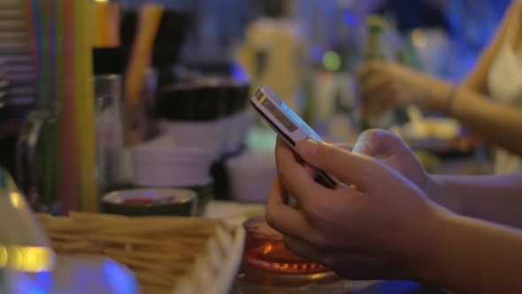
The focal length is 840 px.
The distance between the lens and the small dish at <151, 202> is 36.4 inches.
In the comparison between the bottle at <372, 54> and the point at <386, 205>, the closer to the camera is the point at <386, 205>.
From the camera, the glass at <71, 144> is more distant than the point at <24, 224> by 9.0 inches.
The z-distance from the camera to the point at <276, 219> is 30.0 inches.
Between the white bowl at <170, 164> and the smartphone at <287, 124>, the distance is 12.8 inches.
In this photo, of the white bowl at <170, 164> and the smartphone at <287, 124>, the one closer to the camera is the smartphone.
